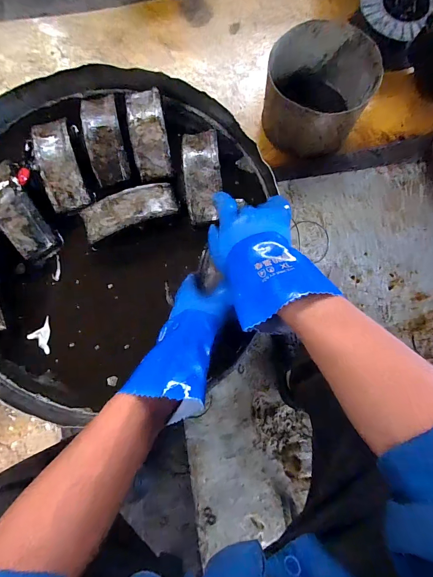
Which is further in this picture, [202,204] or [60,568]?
[202,204]

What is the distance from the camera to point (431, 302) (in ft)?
2.893

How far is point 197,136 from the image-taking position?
0.505m

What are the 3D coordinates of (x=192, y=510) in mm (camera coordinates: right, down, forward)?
(-60, 566, 772)

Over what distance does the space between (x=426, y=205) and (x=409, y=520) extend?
2.993 feet

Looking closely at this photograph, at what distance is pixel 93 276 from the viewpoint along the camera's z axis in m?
0.605

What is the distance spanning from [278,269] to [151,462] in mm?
675

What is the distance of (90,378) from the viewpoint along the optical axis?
1.922 ft

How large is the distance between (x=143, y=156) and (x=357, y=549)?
60.7 centimetres

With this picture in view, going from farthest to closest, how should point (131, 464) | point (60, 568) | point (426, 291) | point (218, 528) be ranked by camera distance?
1. point (426, 291)
2. point (218, 528)
3. point (131, 464)
4. point (60, 568)

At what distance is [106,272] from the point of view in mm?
627

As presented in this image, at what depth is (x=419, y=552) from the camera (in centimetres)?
21.6

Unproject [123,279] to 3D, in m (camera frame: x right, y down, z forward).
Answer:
(-0.200, -0.020, 0.657)

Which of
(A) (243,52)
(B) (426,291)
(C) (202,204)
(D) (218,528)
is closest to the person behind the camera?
(C) (202,204)

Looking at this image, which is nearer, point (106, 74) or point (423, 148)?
point (106, 74)

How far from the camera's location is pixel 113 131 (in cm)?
50.2

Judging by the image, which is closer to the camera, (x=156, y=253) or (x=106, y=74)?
(x=106, y=74)

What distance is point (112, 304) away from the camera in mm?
644

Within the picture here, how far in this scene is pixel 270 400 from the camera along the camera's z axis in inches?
31.77

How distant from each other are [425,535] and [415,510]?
14 mm

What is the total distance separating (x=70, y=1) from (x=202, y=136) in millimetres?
1079

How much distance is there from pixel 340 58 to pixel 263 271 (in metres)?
0.840

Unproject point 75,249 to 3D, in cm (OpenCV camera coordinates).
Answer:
(-26.5, -7.4, 57.0)
